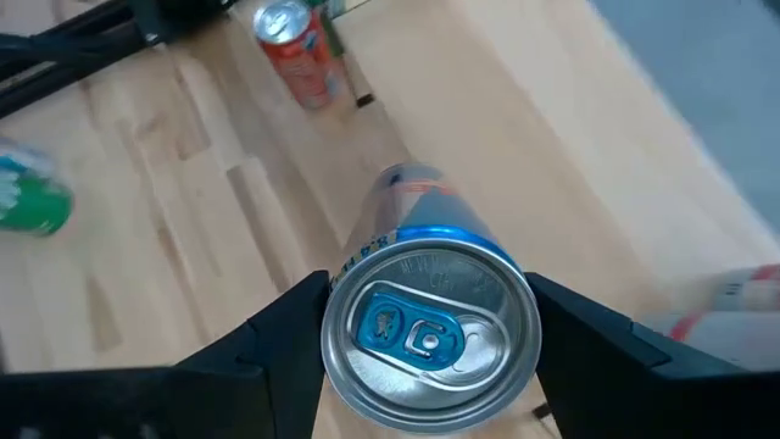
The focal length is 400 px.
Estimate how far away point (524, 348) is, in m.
0.089
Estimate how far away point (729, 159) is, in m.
1.287
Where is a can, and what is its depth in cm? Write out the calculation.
Position in the image: (290, 35)
Opposite edges: (272, 63), (328, 44)
Apparent size = sqrt((328 - 272)**2 + (63 - 44)**2) = 59 px
Physical size ~ 6.0 cm
Distance from the camera = focal length * physical size / apparent size = 400 * 6.0 / 59 = 40.7 cm
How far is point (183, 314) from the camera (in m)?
0.448
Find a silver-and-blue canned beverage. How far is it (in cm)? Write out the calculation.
Position in the image: (432, 328)
Opposite edges: (342, 268), (539, 351)
Apparent size = sqrt((539 - 342)**2 + (351 - 268)**2) = 214 px
Physical size ~ 4.8 cm
Distance from the camera = focal length * physical size / apparent size = 400 * 4.8 / 214 = 9.0 cm
